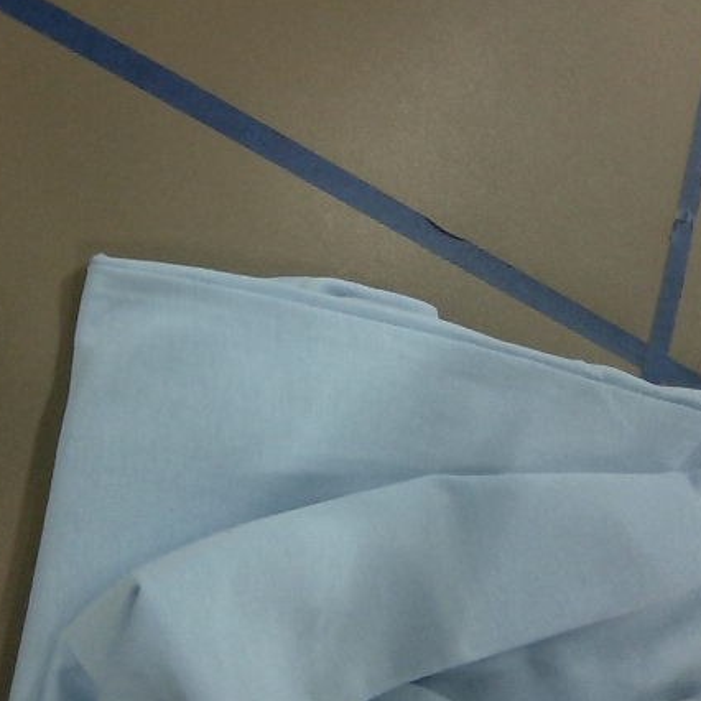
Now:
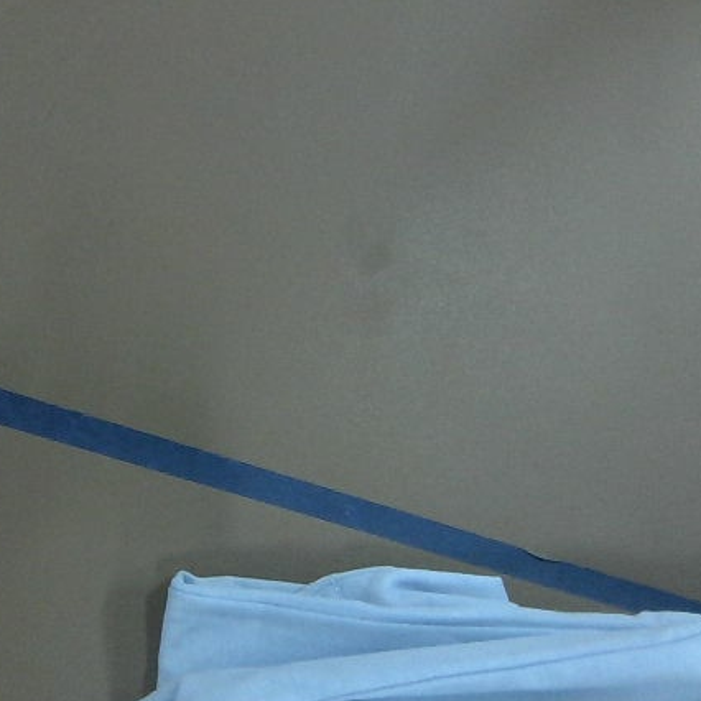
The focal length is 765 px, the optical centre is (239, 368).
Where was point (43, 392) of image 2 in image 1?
out of view
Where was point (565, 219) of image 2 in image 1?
out of view
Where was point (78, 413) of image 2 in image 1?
out of view
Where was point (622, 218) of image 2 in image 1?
out of view
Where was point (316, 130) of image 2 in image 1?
out of view
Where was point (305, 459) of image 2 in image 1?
[211, 63]
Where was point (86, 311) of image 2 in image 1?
out of view
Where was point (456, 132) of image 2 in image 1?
out of view
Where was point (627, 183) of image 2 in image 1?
out of view
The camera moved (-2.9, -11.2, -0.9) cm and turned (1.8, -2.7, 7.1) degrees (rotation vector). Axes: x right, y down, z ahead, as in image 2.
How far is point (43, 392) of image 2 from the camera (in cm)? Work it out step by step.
In image 1: out of view, so can't triangulate
Depth by eye ≈ 22.4 cm
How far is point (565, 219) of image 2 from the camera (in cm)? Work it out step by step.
In image 1: out of view, so can't triangulate
Depth by eye ≈ 29.1 cm
